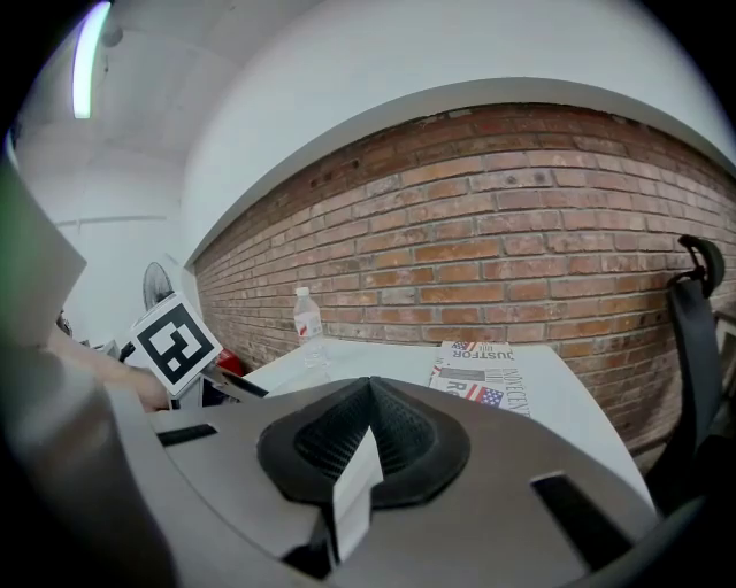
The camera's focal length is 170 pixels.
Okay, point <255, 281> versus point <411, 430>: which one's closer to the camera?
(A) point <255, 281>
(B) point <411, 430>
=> B
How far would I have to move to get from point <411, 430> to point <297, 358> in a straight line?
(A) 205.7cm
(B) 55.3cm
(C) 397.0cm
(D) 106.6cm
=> B
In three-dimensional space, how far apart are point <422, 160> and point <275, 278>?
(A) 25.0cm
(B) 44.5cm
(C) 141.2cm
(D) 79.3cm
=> D
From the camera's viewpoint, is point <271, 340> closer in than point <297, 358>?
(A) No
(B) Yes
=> A
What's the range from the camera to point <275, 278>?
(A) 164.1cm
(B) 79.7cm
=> B
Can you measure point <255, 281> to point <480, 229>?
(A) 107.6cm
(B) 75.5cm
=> A
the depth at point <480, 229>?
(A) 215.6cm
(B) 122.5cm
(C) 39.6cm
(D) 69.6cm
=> C
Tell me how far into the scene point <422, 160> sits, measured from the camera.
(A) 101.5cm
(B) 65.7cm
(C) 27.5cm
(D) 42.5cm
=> D
